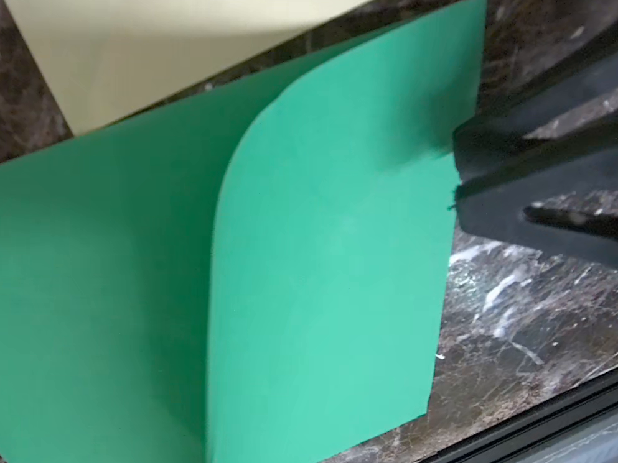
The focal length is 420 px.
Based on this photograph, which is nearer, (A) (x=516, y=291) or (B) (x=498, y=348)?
(A) (x=516, y=291)

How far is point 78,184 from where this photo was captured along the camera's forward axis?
0.336 ft

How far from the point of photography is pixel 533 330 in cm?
25.2

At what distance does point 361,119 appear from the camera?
136 mm

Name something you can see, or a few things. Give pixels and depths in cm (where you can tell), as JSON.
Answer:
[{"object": "lifted green sheet", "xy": [323, 258]}, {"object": "flat green sheet", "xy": [33, 297], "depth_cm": 10.8}]

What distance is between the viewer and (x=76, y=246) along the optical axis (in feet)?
0.357

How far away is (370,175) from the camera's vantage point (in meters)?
0.148

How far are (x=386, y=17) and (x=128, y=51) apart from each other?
0.071m

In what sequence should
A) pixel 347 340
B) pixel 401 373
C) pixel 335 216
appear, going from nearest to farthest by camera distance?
pixel 335 216 → pixel 347 340 → pixel 401 373

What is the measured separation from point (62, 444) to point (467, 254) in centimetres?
17.8

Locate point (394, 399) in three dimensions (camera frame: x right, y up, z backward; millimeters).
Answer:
(41, -81, -225)

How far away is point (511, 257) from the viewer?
0.689 feet

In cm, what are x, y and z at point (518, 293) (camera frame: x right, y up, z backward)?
(9.4, -2.9, -22.7)

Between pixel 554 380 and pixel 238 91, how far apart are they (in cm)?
27.7

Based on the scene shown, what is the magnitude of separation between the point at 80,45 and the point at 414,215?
12.2 centimetres

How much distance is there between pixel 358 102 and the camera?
0.133m

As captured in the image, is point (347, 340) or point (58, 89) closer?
point (58, 89)

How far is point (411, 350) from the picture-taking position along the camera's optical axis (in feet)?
0.686
